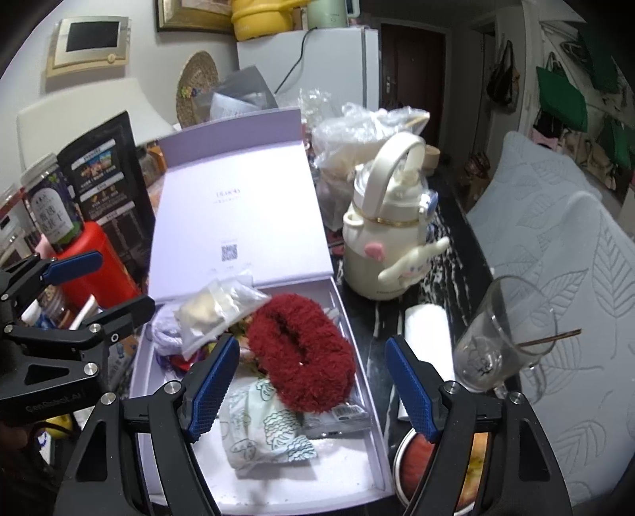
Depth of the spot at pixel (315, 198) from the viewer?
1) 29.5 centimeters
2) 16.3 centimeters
1
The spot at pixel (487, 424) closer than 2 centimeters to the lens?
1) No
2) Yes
1
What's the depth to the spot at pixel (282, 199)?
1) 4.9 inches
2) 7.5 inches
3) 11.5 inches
3
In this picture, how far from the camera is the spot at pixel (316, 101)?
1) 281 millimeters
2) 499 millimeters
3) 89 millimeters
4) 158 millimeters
2
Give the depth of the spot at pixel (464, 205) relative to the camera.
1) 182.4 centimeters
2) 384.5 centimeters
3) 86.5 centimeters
1
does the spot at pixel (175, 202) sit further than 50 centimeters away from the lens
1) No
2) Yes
1
